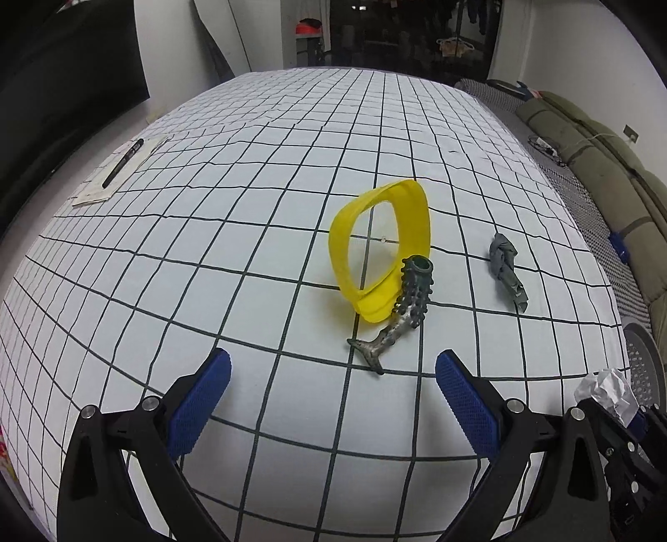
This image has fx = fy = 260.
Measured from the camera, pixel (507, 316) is 14.8 centimetres away.
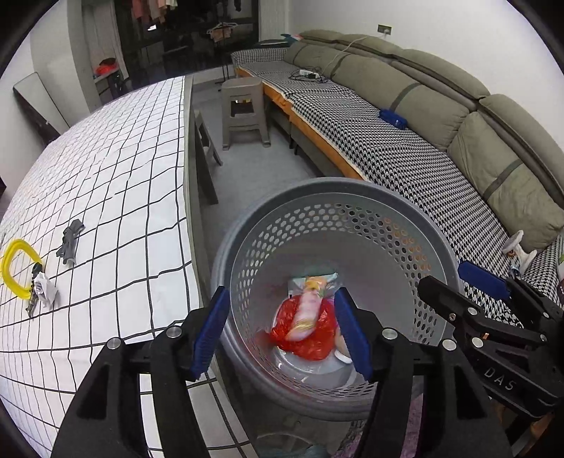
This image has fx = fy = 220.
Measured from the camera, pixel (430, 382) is 5.3 centimetres away.
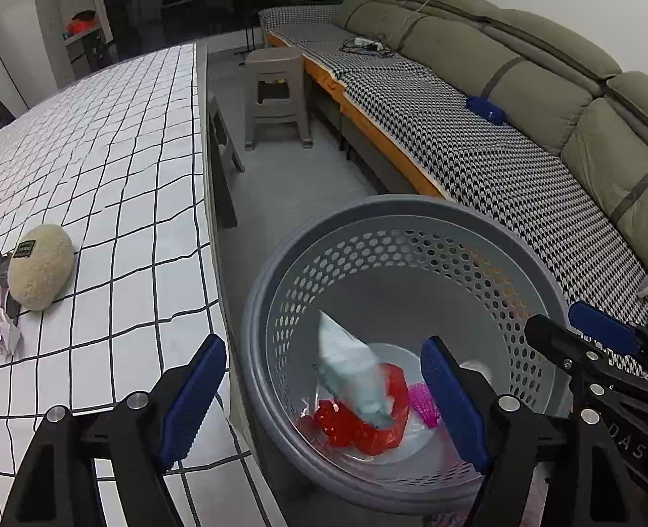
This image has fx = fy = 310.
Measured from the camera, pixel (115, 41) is 212.7 centimetres away.
